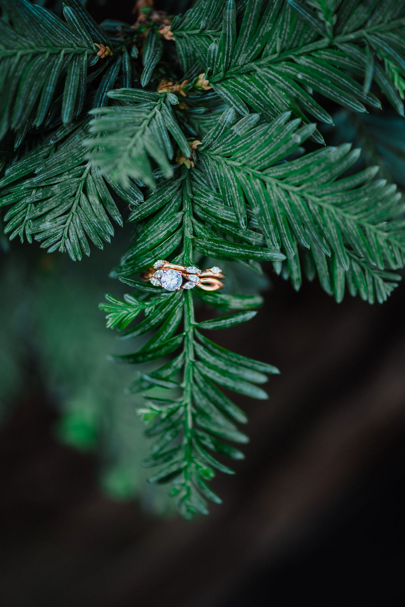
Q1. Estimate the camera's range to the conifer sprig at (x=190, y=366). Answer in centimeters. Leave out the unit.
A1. 11.7

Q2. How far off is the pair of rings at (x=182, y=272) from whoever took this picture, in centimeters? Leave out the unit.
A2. 11.7

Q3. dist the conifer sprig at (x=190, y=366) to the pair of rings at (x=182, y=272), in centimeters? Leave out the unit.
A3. 2.3

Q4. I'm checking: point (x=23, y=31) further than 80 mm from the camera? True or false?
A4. true

